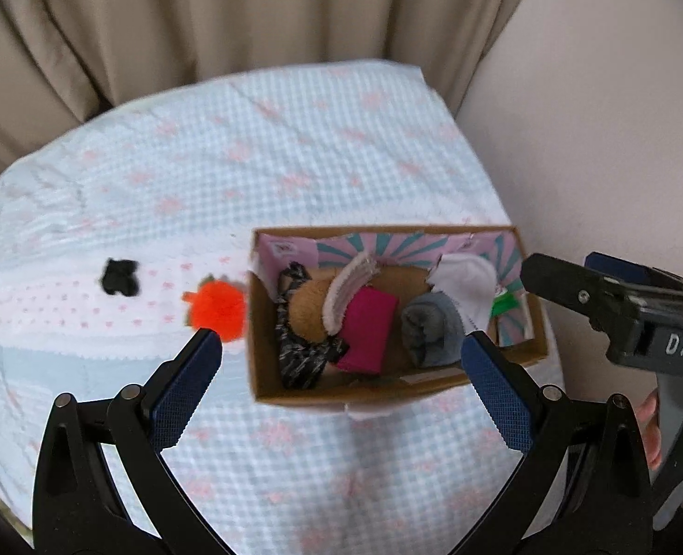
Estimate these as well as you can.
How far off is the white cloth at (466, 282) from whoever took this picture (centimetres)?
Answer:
Approx. 33.0 cm.
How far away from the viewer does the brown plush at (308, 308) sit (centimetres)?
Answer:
Approx. 31.6 cm.
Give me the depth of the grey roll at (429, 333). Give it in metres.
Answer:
Approx. 0.311 m.
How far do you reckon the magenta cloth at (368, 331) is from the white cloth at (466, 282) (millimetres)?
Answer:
Approx. 134 mm.
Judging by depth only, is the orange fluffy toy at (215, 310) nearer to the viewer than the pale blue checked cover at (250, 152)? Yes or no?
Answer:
Yes.
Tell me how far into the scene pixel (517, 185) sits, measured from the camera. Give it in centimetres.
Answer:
Approx. 56.8 cm.
